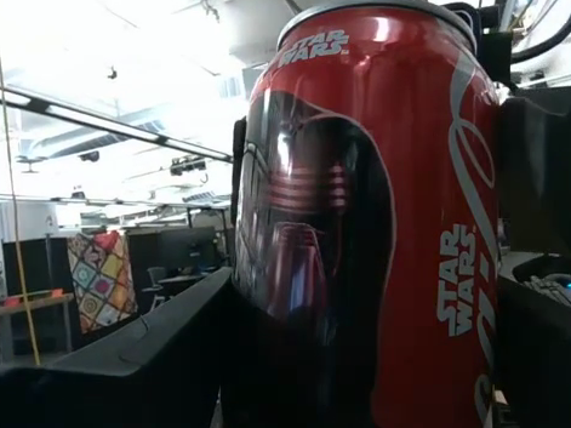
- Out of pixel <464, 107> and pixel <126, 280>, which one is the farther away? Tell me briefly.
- Pixel <126, 280> lies farther out.
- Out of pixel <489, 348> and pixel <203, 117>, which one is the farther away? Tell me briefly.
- Pixel <203, 117> lies farther out.
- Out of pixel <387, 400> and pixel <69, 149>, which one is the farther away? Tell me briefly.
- Pixel <69, 149> lies farther out.
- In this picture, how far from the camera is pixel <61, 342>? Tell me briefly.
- I'd estimate 4.00 m.
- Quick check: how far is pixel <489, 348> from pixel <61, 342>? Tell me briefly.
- They're about 4.67 m apart.
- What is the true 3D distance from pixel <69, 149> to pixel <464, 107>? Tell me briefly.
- The distance is about 5.42 m.
